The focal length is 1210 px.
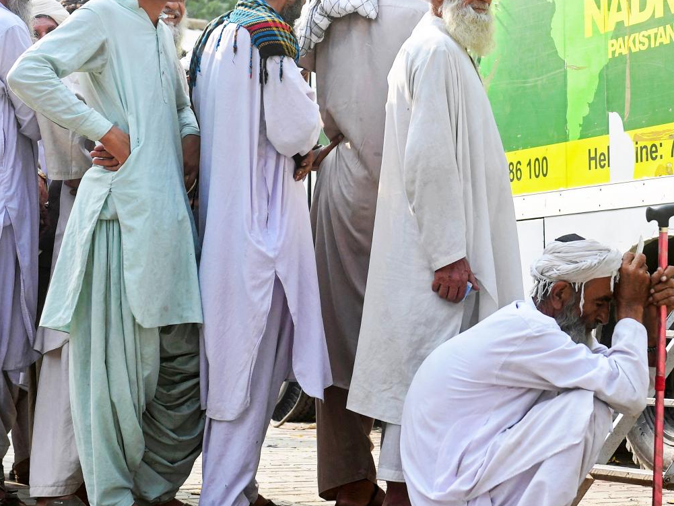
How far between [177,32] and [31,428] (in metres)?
1.80

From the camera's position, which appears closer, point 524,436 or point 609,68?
point 524,436

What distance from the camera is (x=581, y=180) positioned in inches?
235

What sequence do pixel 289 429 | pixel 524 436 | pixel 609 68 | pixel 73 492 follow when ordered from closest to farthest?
pixel 524 436, pixel 73 492, pixel 609 68, pixel 289 429

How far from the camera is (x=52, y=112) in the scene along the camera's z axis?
397cm

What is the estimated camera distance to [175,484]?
13.8 feet

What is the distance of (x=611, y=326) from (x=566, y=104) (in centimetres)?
123

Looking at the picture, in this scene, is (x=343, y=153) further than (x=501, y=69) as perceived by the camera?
No

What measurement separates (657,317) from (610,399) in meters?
0.38

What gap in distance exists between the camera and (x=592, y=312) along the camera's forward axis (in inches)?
146

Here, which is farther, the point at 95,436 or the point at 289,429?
the point at 289,429

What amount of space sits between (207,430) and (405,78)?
1.38 metres

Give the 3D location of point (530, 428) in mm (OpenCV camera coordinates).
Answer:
(567, 514, 3526)

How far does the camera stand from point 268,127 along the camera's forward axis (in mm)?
4199

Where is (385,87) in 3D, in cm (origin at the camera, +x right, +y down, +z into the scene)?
(19, -64, 465)

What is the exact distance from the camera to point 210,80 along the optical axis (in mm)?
4271

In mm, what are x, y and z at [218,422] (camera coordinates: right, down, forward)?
(-400, 574, 4115)

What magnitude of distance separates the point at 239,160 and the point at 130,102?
413mm

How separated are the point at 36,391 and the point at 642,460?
2.98m

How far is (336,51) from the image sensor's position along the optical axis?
4723 millimetres

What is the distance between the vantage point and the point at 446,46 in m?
4.12

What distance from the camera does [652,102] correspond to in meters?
5.52

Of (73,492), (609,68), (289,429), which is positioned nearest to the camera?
(73,492)
